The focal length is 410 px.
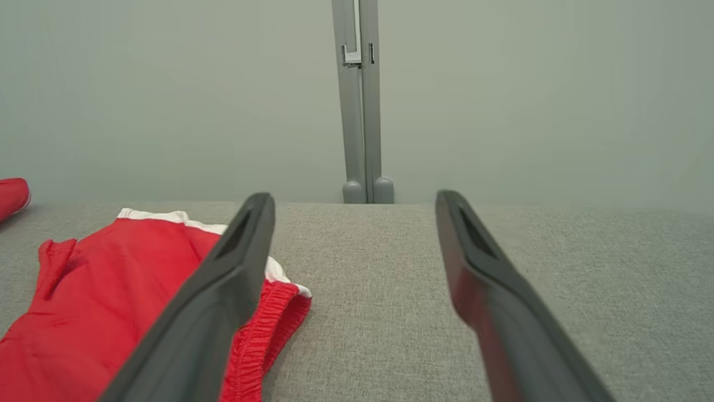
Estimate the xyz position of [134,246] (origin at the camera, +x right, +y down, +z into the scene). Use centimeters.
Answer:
(-19.1, 3.9, 34.5)

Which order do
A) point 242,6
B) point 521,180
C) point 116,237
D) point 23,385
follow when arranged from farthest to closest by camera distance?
point 521,180, point 242,6, point 116,237, point 23,385

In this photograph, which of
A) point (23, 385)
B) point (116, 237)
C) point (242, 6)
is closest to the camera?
point (23, 385)

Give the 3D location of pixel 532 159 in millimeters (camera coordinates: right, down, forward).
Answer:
(308, -74, 725)

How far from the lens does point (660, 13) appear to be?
0.57m

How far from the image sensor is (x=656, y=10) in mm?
570

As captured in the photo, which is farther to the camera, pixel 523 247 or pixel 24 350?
pixel 523 247

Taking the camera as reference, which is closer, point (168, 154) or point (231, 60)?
point (231, 60)

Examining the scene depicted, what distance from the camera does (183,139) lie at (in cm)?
75.5

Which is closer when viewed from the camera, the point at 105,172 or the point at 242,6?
the point at 242,6

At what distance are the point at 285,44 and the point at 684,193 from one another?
737mm

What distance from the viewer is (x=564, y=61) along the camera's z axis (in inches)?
24.89

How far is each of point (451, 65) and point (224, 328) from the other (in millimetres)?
652

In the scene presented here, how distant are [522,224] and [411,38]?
1.209 ft

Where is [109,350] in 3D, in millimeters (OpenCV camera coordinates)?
(-164, 99, 268)

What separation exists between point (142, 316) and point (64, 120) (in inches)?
26.69

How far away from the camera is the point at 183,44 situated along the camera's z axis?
0.67 meters

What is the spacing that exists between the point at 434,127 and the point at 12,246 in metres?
0.61

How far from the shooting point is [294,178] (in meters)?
0.78

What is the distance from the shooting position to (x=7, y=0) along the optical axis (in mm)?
645

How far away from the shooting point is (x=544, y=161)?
724 mm

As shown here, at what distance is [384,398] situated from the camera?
0.25 m

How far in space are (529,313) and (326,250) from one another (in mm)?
310
